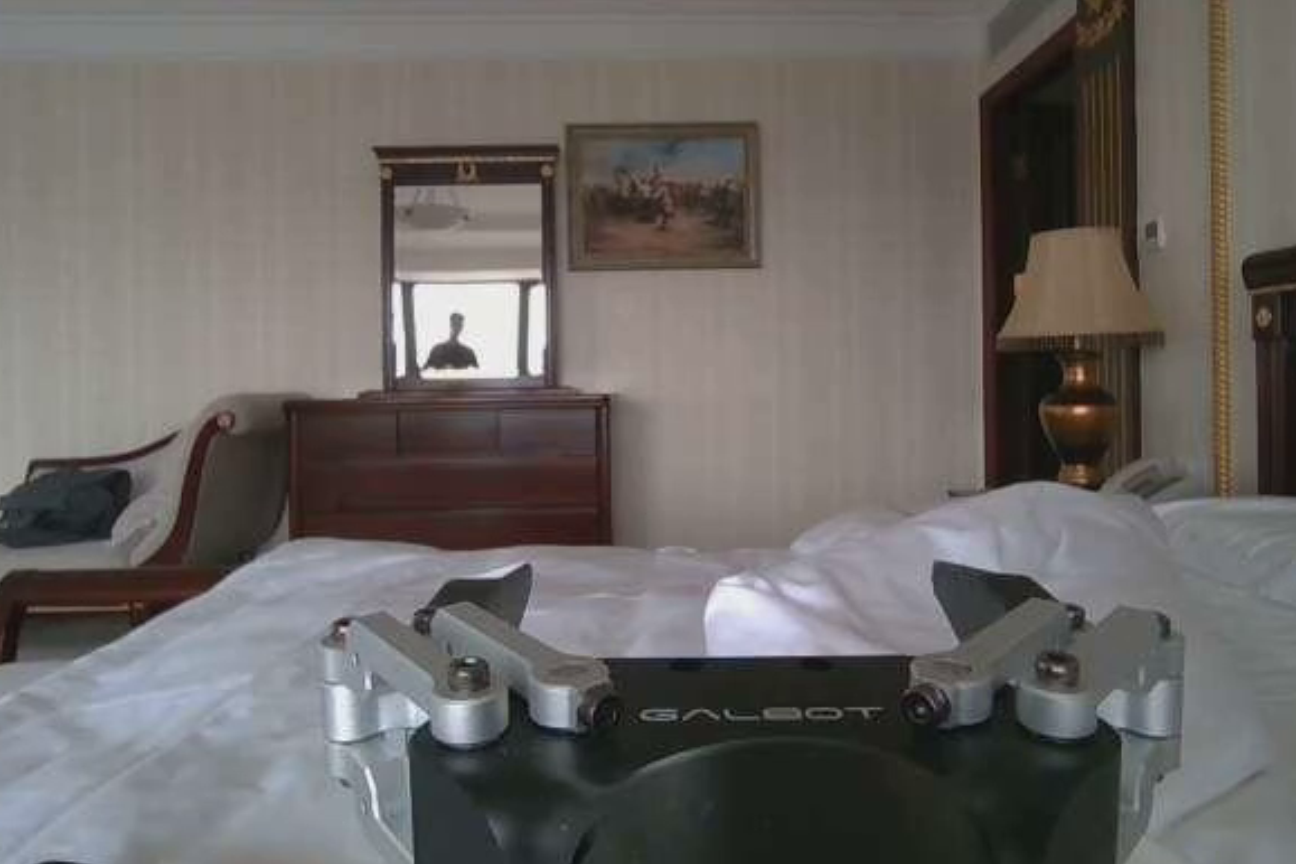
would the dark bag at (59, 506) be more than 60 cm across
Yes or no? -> No
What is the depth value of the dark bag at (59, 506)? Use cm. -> Somewhere near 300.7 cm.
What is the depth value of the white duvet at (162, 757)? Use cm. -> The white duvet at (162, 757) sits about 72.5 cm away.
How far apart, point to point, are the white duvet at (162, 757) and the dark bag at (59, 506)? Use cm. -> It's about 286.3 cm.
